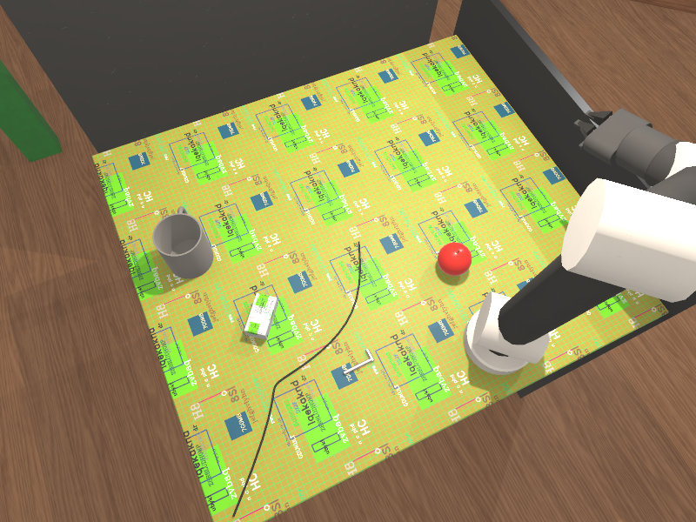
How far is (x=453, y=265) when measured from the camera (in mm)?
1017

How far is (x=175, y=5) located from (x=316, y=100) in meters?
0.362

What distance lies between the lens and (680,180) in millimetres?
611

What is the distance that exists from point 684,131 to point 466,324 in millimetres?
2084

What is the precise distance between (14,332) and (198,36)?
4.570 ft

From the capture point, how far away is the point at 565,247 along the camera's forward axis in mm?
568

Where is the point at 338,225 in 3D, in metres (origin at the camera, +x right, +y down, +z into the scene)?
(-0.020, -0.076, 1.106)

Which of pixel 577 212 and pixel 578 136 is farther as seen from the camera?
pixel 578 136

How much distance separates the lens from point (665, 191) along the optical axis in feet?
1.849

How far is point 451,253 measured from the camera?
40.09 inches

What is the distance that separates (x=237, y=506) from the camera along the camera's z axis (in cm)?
86.8

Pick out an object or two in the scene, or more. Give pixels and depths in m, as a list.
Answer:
- mug (180,241): 1.069 m

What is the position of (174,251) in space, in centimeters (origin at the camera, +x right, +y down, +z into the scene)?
(-35.7, -1.9, 106.2)

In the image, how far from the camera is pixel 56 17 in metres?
1.002

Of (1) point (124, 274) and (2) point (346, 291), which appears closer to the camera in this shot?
(2) point (346, 291)

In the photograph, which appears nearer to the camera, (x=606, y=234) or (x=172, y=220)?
(x=606, y=234)

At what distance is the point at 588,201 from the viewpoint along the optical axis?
0.540m

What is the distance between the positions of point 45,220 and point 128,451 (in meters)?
1.015
